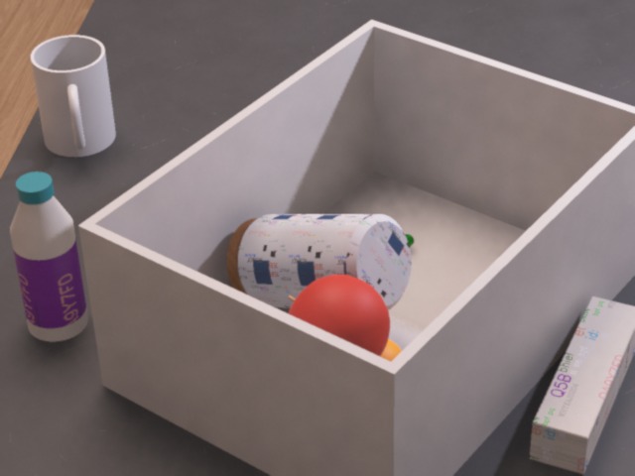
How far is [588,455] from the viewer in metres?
1.175

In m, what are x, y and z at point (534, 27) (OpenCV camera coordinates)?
(0.254, -0.247, 1.745)

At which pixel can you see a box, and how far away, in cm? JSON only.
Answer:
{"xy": [584, 387], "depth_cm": 119.4}

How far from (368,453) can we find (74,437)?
10.71 inches

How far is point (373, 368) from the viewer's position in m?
1.033

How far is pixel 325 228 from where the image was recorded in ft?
4.086

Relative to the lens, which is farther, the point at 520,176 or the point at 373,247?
the point at 520,176

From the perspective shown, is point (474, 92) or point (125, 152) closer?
point (474, 92)

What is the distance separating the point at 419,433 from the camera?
3.587ft

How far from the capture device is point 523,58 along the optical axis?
168.9 cm

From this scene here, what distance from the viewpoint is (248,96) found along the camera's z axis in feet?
5.377

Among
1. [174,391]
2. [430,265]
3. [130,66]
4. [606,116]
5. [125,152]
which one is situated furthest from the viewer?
[130,66]

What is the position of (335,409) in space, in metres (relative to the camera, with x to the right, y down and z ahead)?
(0.013, 0.125, 1.084)

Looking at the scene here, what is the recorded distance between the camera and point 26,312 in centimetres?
131.6

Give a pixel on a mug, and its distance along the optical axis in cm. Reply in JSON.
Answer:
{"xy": [73, 95], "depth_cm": 148.4}

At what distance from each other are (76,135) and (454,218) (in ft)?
1.270

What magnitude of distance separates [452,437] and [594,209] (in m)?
0.230

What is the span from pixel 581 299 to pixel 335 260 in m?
0.222

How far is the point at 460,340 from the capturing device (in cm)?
109.6
